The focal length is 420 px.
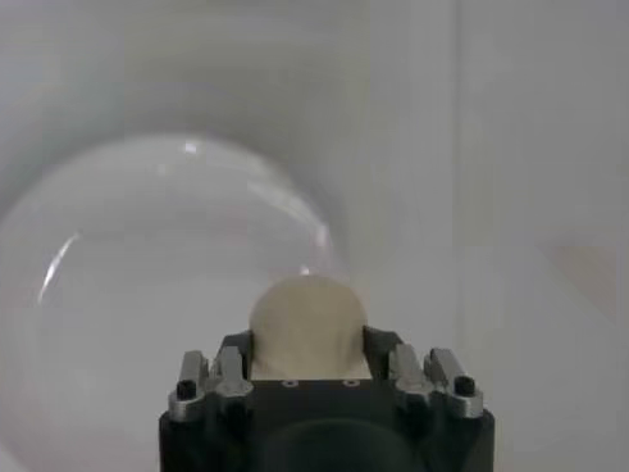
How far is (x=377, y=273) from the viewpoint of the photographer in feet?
1.489

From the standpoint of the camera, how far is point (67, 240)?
0.328 meters

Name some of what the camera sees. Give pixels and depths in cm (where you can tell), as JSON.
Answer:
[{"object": "plate", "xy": [71, 321], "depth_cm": 33.1}, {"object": "bun", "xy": [308, 327]}]

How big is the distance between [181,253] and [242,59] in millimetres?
187

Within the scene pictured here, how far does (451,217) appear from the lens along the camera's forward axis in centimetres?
49.3

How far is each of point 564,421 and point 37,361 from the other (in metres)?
0.632

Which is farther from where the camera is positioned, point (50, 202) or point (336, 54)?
point (336, 54)

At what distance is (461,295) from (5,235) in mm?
456

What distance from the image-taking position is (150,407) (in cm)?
35.8

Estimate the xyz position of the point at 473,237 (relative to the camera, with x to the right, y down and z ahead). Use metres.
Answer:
(0.185, 0.002, 0.502)

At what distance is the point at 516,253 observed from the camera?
531 millimetres

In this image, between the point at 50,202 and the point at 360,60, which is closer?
the point at 50,202

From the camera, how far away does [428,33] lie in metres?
0.472

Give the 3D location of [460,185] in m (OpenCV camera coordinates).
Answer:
(0.167, -0.058, 0.494)

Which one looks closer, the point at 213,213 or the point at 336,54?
the point at 213,213

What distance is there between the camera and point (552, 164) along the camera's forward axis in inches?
21.78

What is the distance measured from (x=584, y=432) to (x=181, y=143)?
0.648 meters

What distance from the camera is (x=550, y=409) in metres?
0.566
